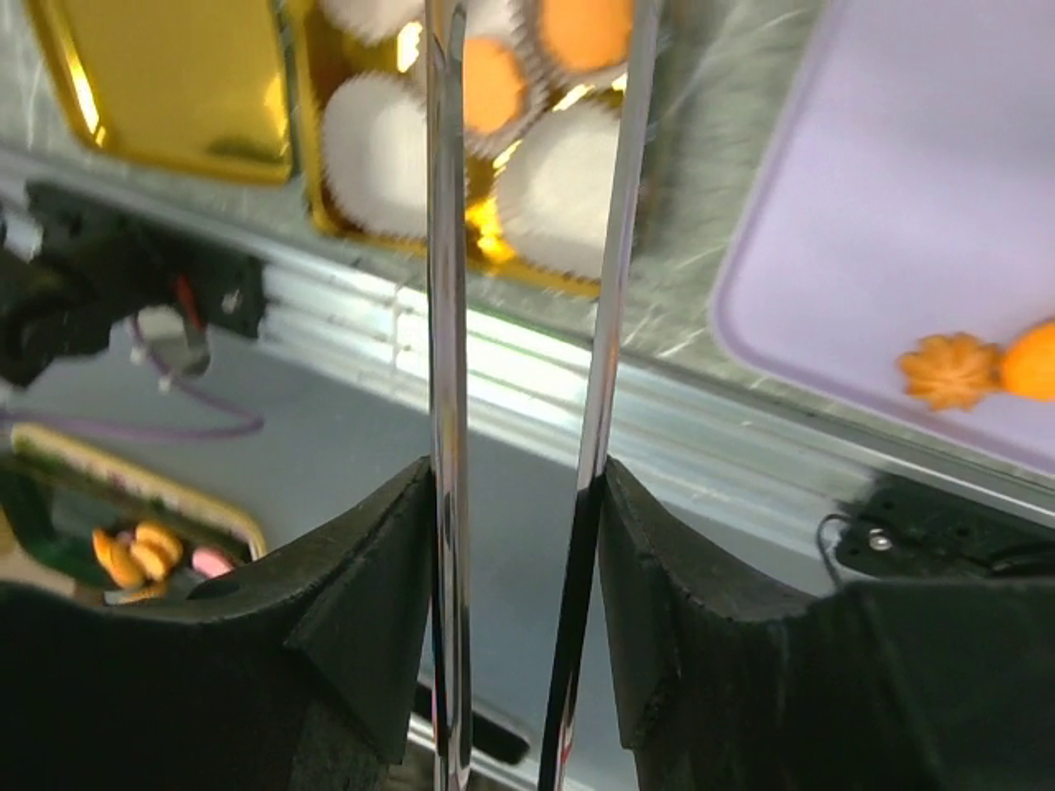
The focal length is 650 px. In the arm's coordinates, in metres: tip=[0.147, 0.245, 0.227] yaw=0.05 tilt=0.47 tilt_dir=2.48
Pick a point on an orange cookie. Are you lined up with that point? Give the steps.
Orange cookie: at (950, 369)
Where the gripper would land: (693, 207)
Offset right in the picture ~ 0.130 m
Offset up in the picture ~ -0.060 m
Picture right, in the arm's axes = (cos(yaw), sin(yaw)) = (cos(0.05), sin(0.05)) = (0.999, 0.050)
Picture up, in the arm's axes = (-sin(yaw), cos(yaw)) = (-0.050, 0.999)
Move = offset right * picture right + offset up * picture up = 0.130 * (0.999, 0.050) + (-0.060) * (-0.050, 0.999) = (0.133, -0.053) m
New position = tip + move = (0.147, 0.245) + (0.133, -0.053) = (0.280, 0.192) m
Distance to move = sqrt(0.133**2 + (-0.053)**2) = 0.143 m
Lined up (within 0.02 m)? 0.143 >= 0.02, so no
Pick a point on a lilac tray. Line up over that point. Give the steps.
Lilac tray: at (899, 226)
Where the gripper would land: (693, 207)
Offset right in the picture ~ 0.092 m
Offset up in the picture ~ 0.002 m
Picture right, in the arm's axes = (cos(yaw), sin(yaw)) = (cos(0.05), sin(0.05)) = (0.999, 0.050)
Picture up, in the arm's axes = (-sin(yaw), cos(yaw)) = (-0.050, 0.999)
Move = offset right * picture right + offset up * picture up = 0.092 * (0.999, 0.050) + 0.002 * (-0.050, 0.999) = (0.092, 0.007) m
New position = tip + move = (0.147, 0.245) + (0.092, 0.007) = (0.239, 0.252) m
Distance to move = sqrt(0.092**2 + 0.007**2) = 0.092 m
Already lined up (within 0.02 m)? 0.092 >= 0.02, so no
